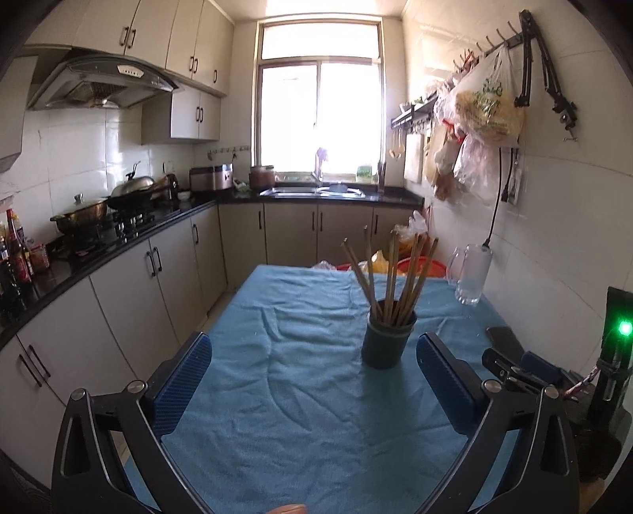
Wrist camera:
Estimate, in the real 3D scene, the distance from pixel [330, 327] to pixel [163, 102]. 173.9 centimeters
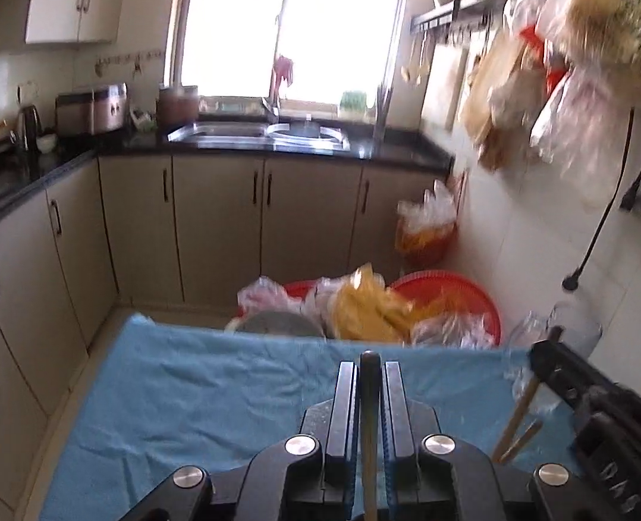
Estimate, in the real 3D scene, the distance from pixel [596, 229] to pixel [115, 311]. 187.2 centimeters
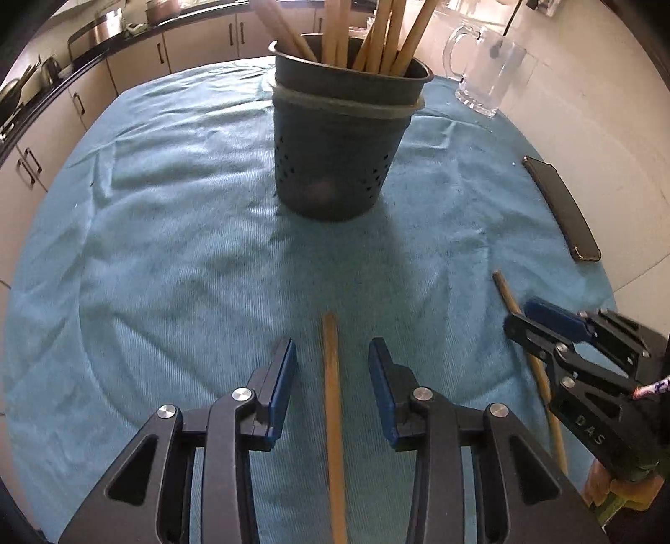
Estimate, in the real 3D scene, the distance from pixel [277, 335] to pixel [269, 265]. 4.1 centimeters
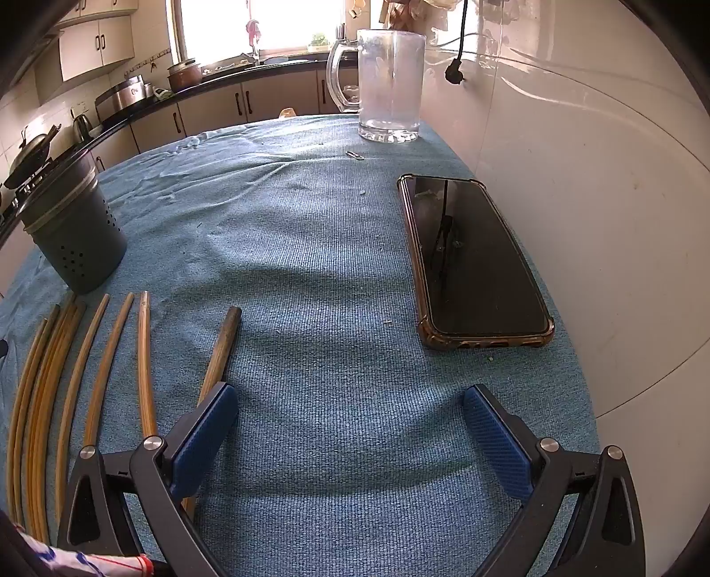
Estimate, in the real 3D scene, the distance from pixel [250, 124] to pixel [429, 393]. 47.3 centimeters
